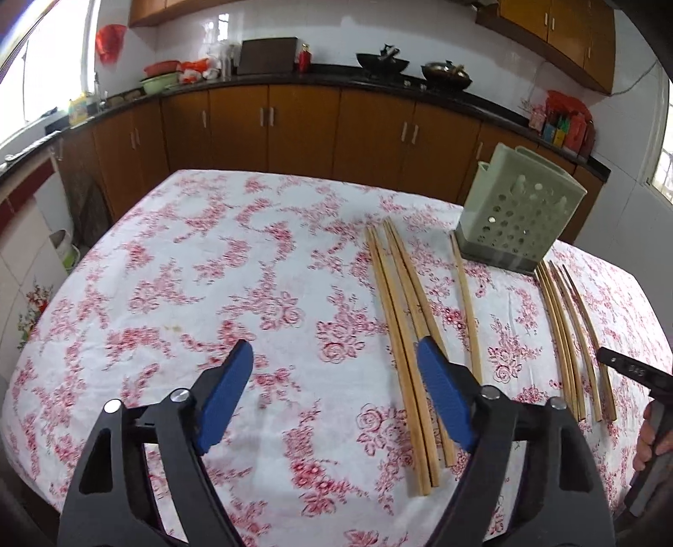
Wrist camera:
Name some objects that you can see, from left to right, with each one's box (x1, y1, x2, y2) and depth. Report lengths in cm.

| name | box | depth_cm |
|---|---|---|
| red bottle | [299, 44, 312, 74] | 125.3 |
| black wok | [356, 53, 409, 76] | 105.8 |
| wooden chopstick | [366, 227, 431, 496] | 12.0 |
| wooden chopstick | [384, 219, 456, 467] | 20.5 |
| wooden chopstick | [450, 232, 483, 384] | 17.3 |
| green plastic utensil holder | [456, 143, 587, 274] | 21.9 |

